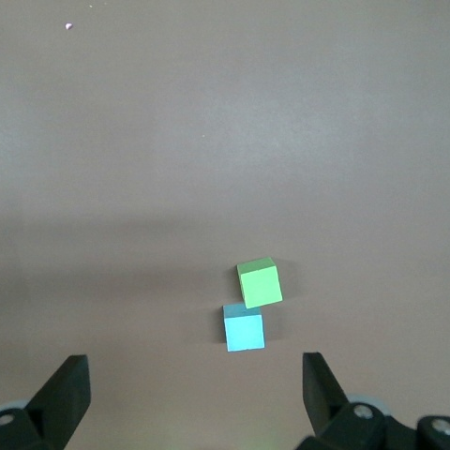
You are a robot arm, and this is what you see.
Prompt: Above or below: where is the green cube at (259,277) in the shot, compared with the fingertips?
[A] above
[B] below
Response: A

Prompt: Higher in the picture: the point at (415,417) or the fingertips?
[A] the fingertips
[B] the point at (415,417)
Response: A

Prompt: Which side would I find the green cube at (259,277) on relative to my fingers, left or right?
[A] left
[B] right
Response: B

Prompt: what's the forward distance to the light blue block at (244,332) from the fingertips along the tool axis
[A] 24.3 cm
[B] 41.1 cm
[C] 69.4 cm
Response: B

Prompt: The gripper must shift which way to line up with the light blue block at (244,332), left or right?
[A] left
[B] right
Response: B

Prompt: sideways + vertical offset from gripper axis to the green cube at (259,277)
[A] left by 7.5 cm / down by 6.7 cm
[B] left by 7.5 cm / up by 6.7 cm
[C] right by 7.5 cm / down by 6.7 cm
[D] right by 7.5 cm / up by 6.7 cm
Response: C

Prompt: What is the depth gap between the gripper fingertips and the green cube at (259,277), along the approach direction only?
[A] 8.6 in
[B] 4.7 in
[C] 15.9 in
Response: C

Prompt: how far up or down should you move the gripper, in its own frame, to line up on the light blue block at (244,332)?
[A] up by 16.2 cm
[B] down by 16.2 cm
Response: B

